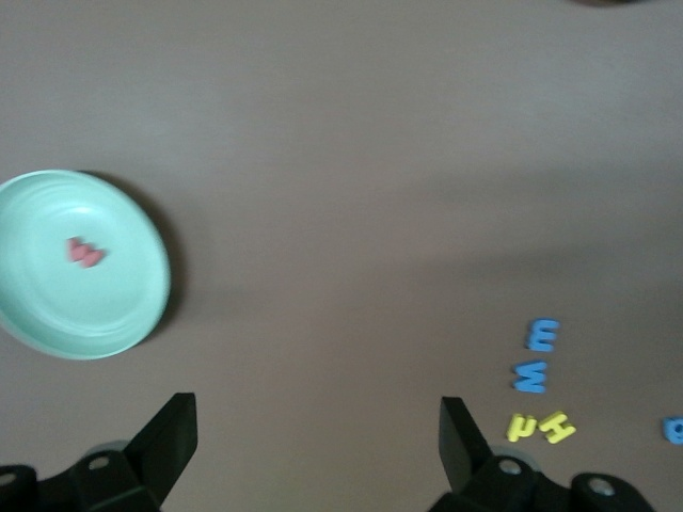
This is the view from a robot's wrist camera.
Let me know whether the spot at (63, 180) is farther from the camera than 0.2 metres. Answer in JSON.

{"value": true}

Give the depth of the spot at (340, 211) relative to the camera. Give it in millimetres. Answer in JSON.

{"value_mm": 423}

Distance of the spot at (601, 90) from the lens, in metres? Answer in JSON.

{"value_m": 0.389}

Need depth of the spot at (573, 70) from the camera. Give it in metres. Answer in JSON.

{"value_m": 0.385}

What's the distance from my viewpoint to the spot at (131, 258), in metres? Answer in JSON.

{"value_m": 0.432}

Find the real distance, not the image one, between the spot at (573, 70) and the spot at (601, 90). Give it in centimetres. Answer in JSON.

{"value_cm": 3.3}

